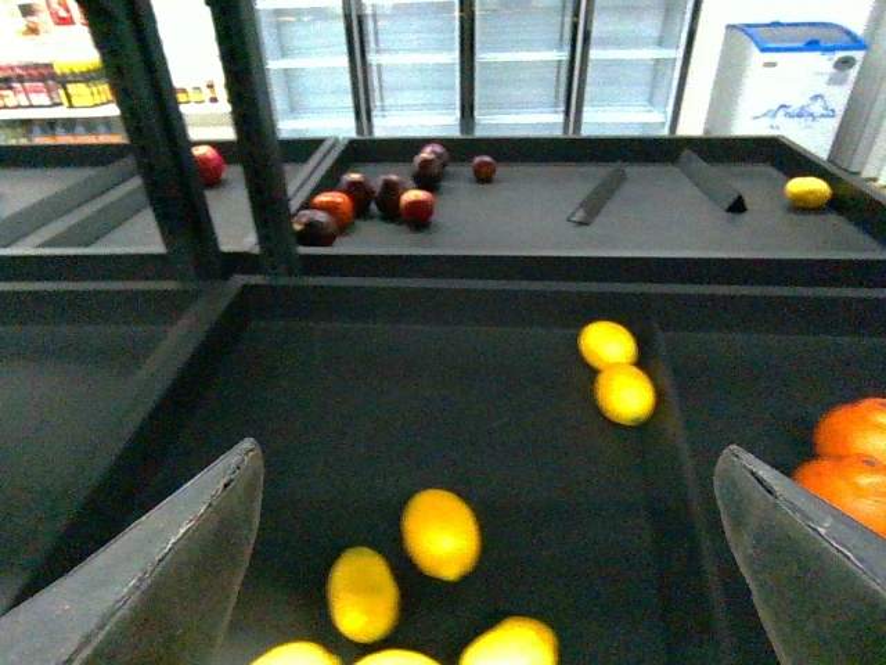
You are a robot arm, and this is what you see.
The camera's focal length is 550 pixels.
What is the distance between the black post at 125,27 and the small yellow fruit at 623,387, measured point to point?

0.753 m.

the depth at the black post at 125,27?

0.672 m.

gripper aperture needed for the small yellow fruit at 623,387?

0.072 m.

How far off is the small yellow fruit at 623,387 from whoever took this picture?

0.667 m.

